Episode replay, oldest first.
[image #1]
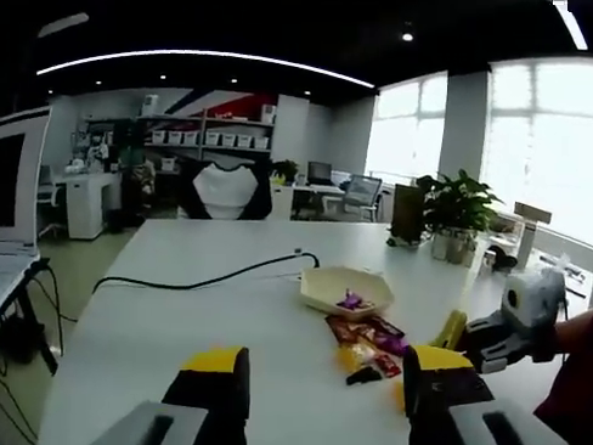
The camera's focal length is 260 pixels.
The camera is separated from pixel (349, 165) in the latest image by 4.74 m.
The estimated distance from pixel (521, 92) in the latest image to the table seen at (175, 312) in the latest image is 3.09 m.
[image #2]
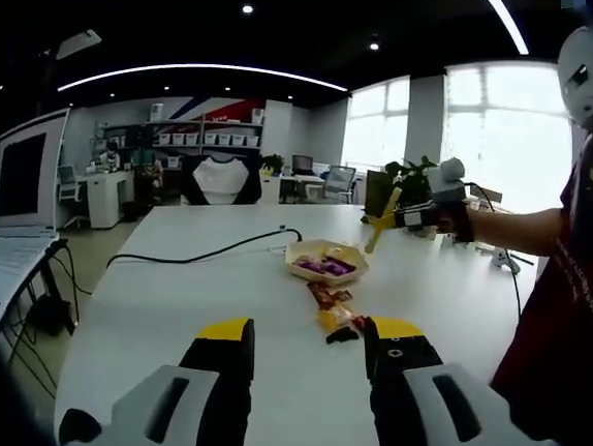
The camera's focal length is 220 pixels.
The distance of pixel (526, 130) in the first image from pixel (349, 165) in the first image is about 3.37 m.
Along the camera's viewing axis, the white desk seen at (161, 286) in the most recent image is 0.36 m out.
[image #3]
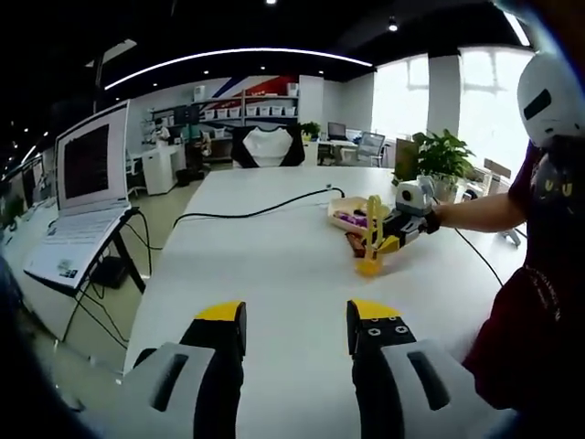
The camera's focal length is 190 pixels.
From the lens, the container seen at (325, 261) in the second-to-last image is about 0.53 m away.
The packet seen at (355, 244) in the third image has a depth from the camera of 0.43 m.
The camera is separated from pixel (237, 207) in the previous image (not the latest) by 1.07 m.
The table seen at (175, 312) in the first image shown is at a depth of 0.41 m.
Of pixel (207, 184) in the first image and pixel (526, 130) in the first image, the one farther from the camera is pixel (526, 130) in the first image.
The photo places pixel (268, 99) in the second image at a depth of 4.72 m.
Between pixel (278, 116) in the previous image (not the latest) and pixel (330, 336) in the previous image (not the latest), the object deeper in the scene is pixel (278, 116) in the previous image (not the latest).
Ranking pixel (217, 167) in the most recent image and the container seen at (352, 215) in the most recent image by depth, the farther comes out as pixel (217, 167) in the most recent image.
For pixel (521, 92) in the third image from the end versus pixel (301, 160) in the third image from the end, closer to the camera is pixel (521, 92) in the third image from the end.
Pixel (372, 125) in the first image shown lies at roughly 4.09 m from the camera.
